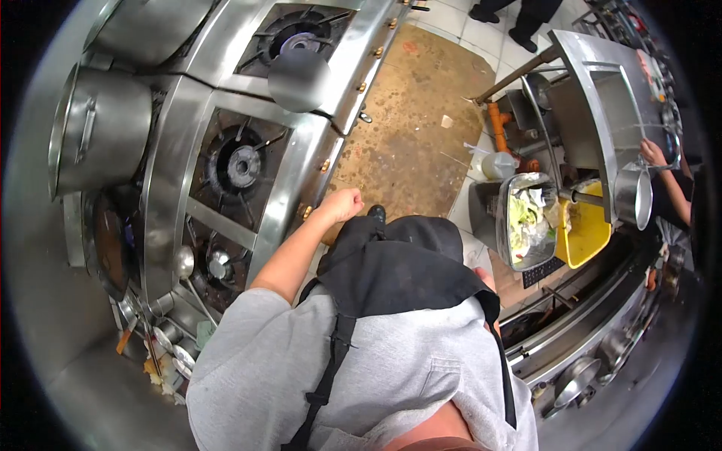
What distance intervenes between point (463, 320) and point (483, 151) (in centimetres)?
120.4

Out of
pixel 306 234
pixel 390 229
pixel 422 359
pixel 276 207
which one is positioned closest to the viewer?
pixel 422 359

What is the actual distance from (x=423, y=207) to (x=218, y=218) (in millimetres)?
1043

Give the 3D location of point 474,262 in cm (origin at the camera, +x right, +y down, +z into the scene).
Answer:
(72.0, 23.1, 127.1)

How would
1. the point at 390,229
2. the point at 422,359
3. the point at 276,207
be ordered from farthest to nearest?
the point at 390,229
the point at 276,207
the point at 422,359

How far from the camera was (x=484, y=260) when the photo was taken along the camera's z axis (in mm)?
1256

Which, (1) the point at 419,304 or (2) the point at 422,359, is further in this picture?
(1) the point at 419,304

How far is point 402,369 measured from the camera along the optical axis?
175 mm

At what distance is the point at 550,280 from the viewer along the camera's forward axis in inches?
50.07

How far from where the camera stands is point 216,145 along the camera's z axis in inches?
23.68

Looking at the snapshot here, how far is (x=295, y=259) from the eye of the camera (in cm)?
40.1

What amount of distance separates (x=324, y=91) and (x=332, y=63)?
0.08 metres

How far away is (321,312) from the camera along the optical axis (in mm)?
221

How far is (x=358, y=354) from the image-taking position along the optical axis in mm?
176

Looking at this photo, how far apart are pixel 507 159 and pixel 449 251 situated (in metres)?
0.75

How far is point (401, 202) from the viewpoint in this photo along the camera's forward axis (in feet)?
4.24

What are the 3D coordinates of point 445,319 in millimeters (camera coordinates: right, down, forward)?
(111, 119, 256)

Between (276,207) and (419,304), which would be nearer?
(419,304)

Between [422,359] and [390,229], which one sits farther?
[390,229]

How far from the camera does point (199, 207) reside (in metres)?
0.60

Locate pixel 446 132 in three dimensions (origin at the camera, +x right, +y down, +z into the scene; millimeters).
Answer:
(515, -526, 1186)

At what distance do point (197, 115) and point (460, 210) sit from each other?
134.0 centimetres

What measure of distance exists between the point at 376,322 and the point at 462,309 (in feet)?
0.47
